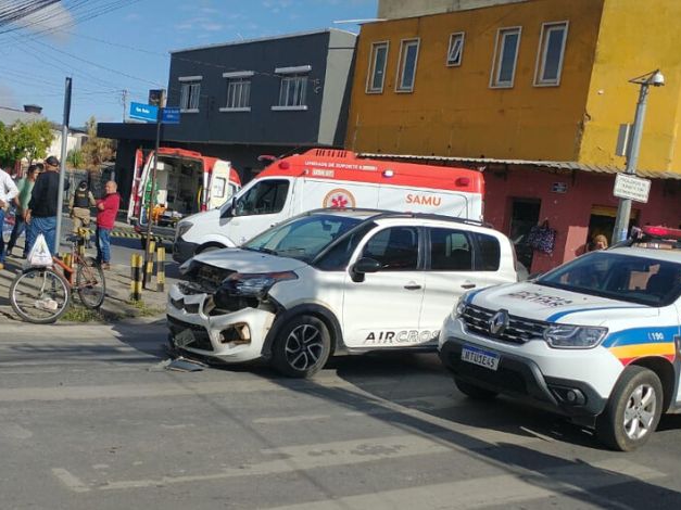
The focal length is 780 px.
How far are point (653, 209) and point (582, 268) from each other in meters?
13.5

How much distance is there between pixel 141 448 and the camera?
17.6 ft

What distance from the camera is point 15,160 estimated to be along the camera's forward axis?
163 ft

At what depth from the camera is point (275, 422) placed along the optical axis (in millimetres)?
6287

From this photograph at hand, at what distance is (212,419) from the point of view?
6199 millimetres

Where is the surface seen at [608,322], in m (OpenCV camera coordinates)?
(2.19, 0.55, 6.34)

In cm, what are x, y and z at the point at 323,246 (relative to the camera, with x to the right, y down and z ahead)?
(-18, -9, 829)

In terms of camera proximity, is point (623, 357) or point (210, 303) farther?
point (210, 303)

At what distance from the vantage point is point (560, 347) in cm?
631

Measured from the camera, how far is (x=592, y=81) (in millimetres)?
20227

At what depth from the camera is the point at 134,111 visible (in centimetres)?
1344

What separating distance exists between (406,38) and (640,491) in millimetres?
21895

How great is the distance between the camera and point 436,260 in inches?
349

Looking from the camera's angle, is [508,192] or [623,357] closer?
[623,357]

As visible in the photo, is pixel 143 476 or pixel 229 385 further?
pixel 229 385

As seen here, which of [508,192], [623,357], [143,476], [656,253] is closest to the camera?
[143,476]

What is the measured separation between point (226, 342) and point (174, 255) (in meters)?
8.03

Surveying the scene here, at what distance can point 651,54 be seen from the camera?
20.5 meters

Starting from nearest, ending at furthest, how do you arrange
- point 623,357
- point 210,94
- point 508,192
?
point 623,357, point 508,192, point 210,94

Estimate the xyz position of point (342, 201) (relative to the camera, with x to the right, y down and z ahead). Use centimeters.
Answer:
(4, -109, 1580)

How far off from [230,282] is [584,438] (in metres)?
3.63

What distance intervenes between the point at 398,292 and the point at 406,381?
3.19ft

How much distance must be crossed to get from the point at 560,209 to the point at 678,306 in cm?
1370
